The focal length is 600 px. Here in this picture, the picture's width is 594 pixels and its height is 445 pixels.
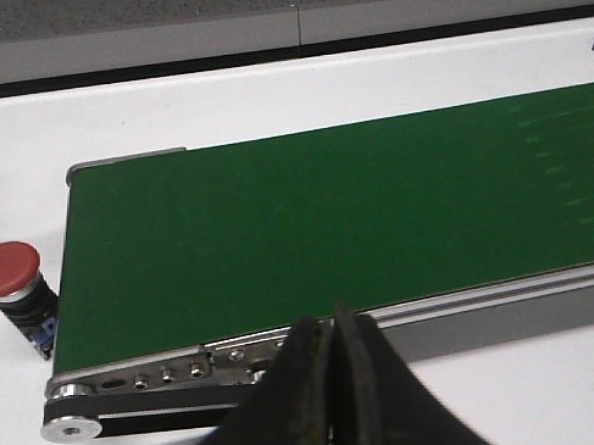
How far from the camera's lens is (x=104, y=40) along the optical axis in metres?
0.549

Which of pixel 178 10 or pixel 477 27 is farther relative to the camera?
pixel 477 27

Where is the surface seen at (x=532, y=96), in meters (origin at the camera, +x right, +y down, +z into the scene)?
(0.169, -0.090, 0.422)

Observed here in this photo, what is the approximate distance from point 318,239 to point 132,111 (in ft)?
0.905

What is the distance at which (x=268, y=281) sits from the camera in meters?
0.338

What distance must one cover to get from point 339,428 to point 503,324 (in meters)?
0.277

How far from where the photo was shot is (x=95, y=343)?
0.321 meters

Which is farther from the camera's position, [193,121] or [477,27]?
[477,27]

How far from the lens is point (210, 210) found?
37.6cm

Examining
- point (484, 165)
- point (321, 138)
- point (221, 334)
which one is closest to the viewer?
point (221, 334)

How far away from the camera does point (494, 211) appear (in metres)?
0.356

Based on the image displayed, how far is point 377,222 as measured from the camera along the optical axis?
0.358m

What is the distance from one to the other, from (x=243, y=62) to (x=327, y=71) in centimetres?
8.4

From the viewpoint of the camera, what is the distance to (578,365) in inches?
14.29

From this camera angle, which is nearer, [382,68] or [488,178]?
[488,178]

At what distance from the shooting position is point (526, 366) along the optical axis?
366 mm

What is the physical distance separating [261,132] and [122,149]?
11.8cm

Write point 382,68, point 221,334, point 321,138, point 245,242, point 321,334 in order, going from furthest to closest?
point 382,68, point 321,138, point 245,242, point 221,334, point 321,334

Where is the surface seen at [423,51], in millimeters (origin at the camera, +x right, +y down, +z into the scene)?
(124, -166, 578)

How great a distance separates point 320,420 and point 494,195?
310mm

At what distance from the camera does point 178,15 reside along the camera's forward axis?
536mm

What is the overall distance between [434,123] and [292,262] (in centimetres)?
15.0

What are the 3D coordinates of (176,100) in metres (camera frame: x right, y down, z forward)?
(-0.110, -0.112, 0.555)
